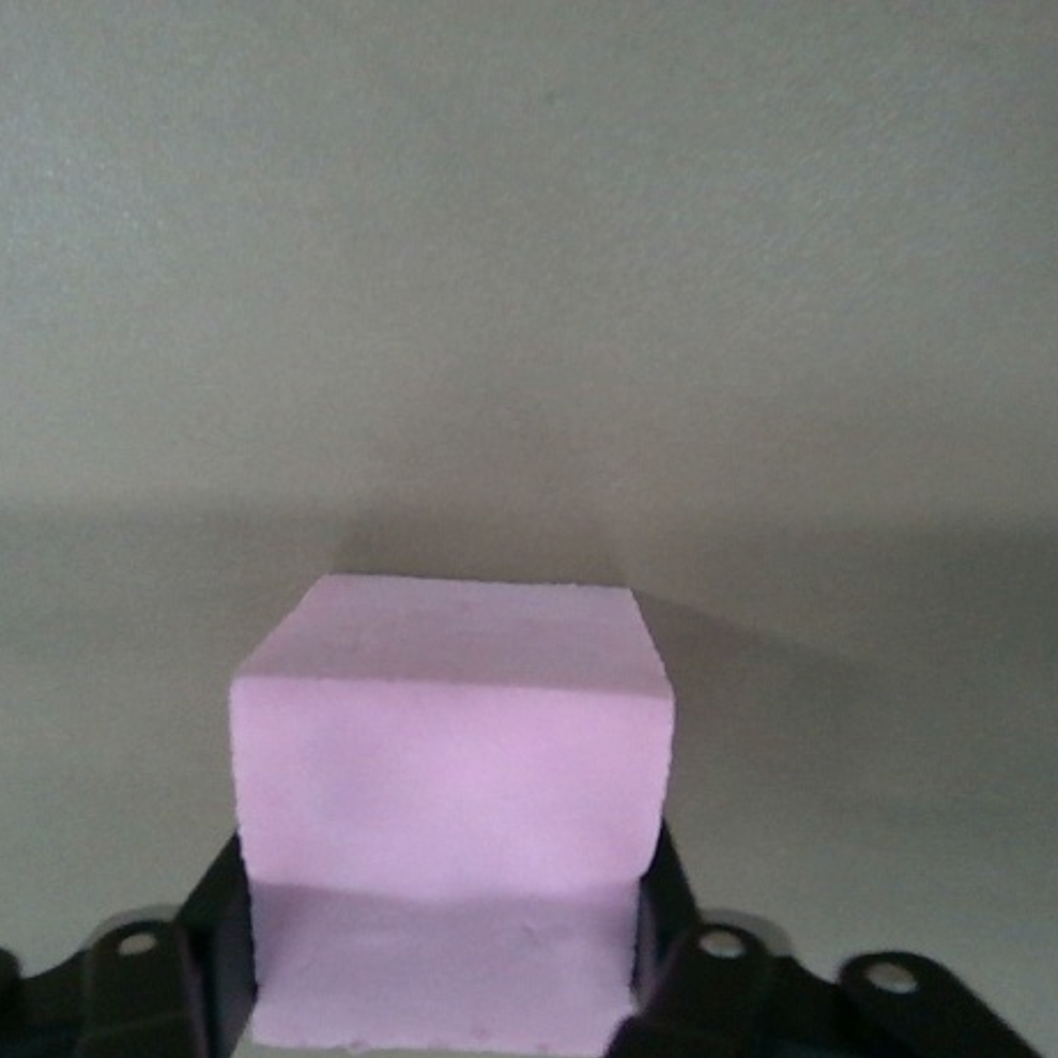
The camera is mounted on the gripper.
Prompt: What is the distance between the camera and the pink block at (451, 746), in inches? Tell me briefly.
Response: The pink block at (451, 746) sits 5.0 inches from the camera.

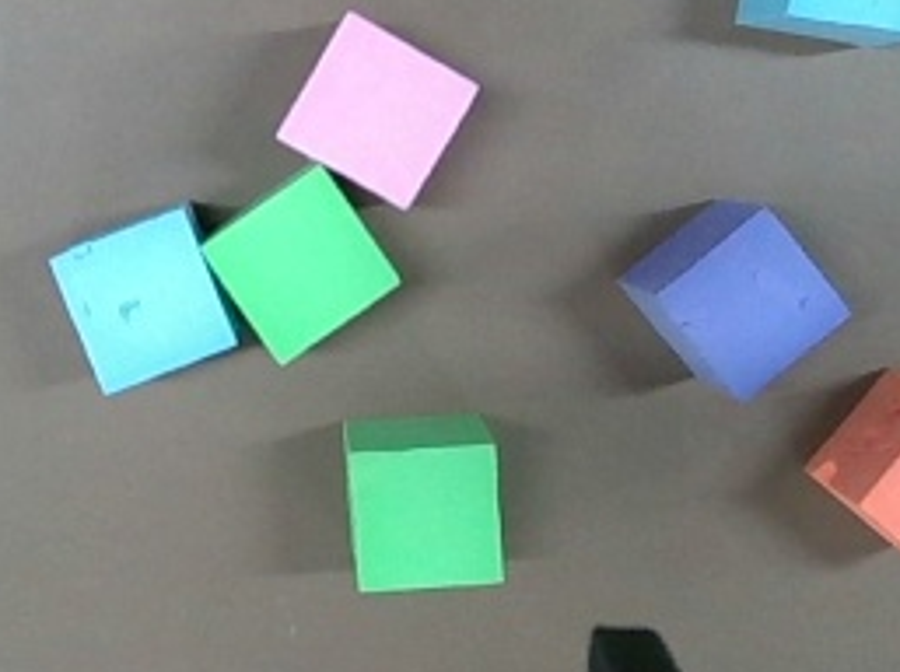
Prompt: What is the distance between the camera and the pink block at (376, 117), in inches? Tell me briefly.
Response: The pink block at (376, 117) sits 21.8 inches from the camera.

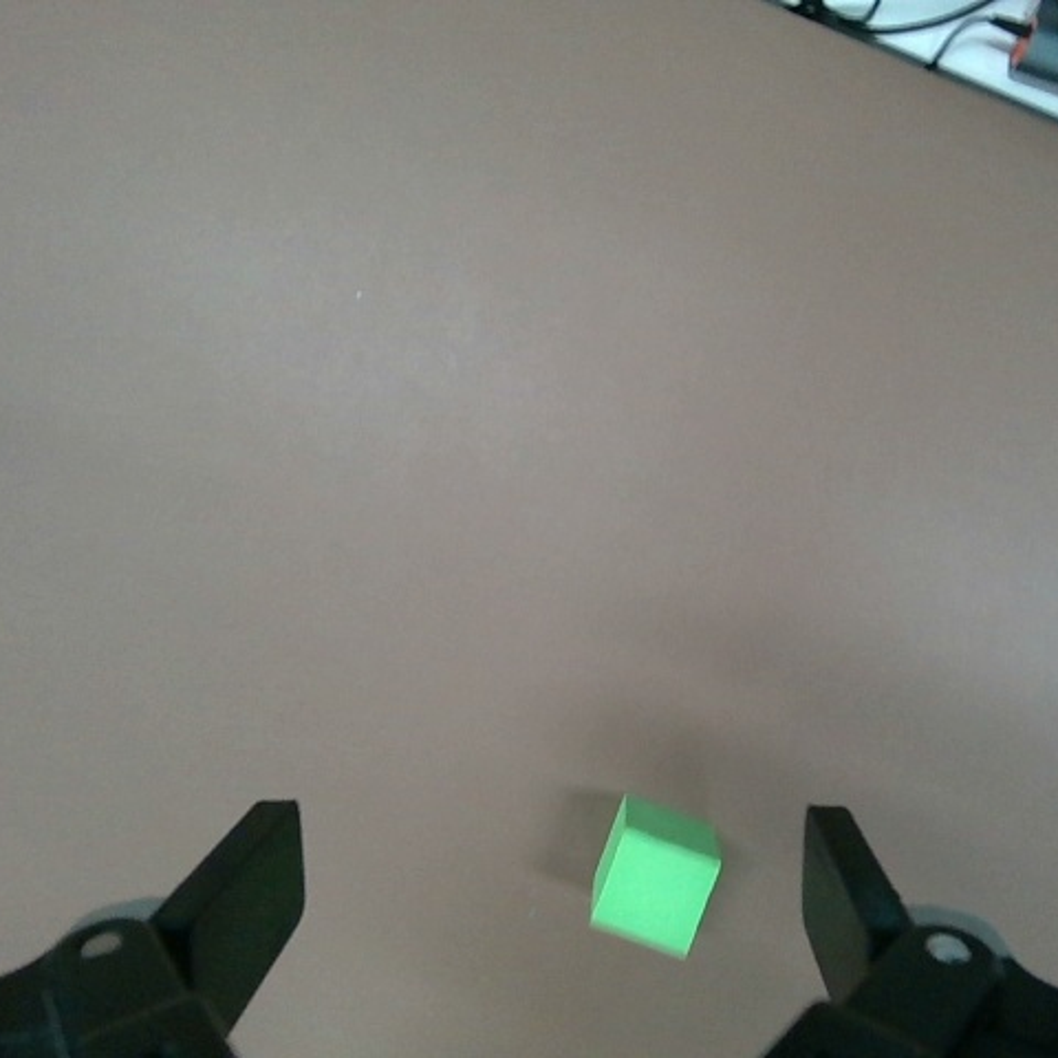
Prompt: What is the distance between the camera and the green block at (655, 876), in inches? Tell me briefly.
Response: The green block at (655, 876) sits 19.8 inches from the camera.

